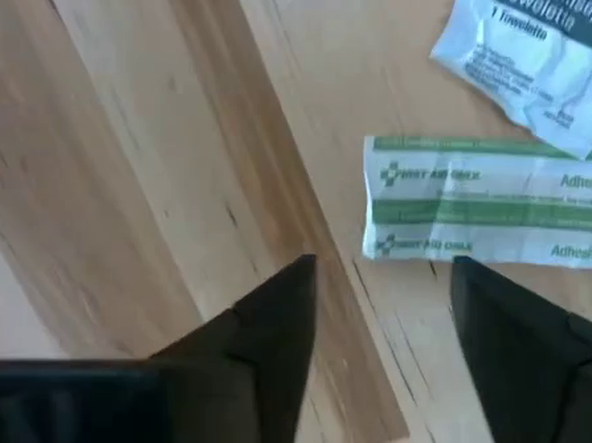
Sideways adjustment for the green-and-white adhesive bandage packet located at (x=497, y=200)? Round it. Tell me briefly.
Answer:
About 3 centimetres right.
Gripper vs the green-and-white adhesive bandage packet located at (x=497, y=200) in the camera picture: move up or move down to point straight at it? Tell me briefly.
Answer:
Looks like up.
